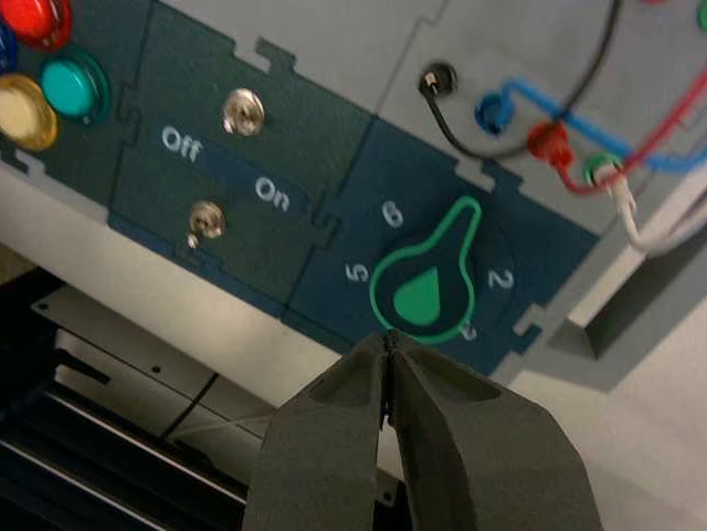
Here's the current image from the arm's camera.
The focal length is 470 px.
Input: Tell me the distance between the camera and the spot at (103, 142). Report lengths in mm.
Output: The photo places the spot at (103, 142) at a depth of 215 mm.
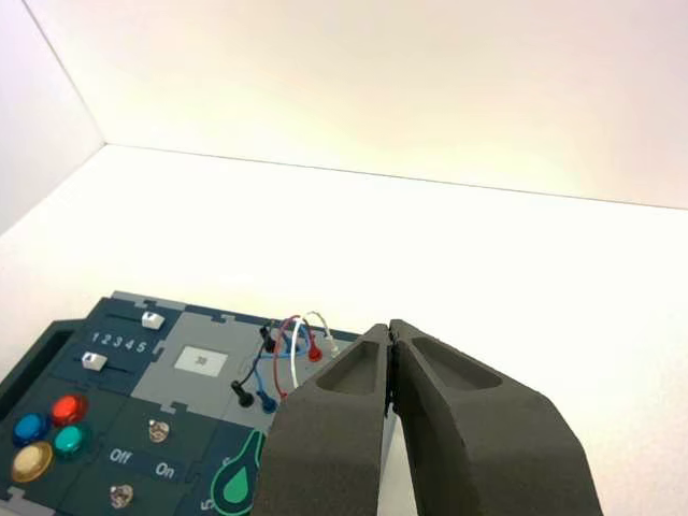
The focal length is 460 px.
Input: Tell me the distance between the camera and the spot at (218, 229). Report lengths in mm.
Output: The photo places the spot at (218, 229) at a depth of 663 mm.
